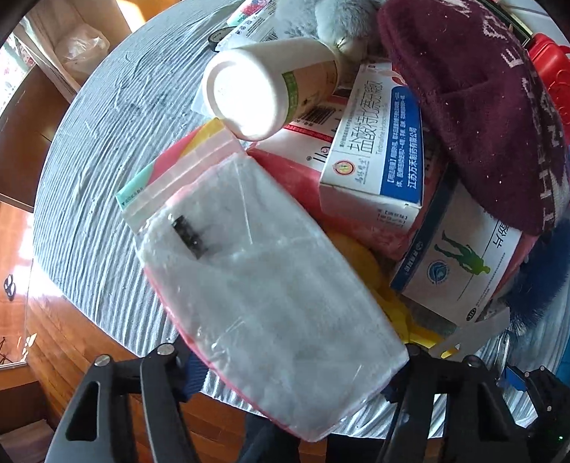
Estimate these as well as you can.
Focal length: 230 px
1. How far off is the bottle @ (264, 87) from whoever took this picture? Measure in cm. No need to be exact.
9 cm.
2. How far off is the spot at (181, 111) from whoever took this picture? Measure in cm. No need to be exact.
22 cm.
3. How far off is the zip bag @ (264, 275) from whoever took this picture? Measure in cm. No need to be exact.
8 cm.
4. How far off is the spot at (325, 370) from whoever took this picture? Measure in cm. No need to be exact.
7 cm.
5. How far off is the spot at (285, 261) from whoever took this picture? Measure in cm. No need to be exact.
8 cm.
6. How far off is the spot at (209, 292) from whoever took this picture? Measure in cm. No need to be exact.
7 cm.
